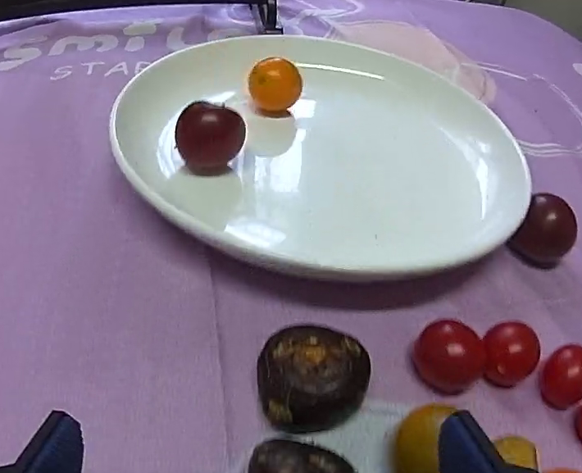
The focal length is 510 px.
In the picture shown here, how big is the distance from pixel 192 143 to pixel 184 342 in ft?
0.376

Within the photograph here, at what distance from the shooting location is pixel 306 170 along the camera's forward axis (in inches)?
11.93

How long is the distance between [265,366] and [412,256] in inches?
4.27

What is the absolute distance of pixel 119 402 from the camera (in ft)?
0.619

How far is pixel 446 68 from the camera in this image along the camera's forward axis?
0.432 m

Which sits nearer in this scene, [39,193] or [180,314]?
[180,314]

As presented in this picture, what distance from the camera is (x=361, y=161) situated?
1.039 ft

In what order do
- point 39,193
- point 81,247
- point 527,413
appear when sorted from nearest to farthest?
point 527,413 → point 81,247 → point 39,193

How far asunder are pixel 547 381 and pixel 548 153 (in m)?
0.220

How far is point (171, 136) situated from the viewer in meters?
0.308

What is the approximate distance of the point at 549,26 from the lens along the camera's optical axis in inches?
23.56

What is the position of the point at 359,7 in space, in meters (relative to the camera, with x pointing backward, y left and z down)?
(-0.520, -0.078, -0.256)

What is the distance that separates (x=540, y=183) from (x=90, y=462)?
1.091 ft

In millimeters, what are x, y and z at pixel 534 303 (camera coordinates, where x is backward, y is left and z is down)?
(-258, -137, 35)

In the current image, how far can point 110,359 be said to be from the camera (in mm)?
202

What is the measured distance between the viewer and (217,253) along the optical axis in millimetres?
250

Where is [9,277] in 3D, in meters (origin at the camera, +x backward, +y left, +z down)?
(-0.224, 0.141, 0.018)

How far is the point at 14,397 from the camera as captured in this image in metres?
0.181

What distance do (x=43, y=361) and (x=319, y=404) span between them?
120 millimetres

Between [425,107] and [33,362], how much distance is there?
1.028 feet

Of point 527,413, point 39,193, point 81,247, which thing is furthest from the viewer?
point 39,193

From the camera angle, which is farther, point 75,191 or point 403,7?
point 403,7

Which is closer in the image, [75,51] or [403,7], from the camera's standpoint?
[75,51]
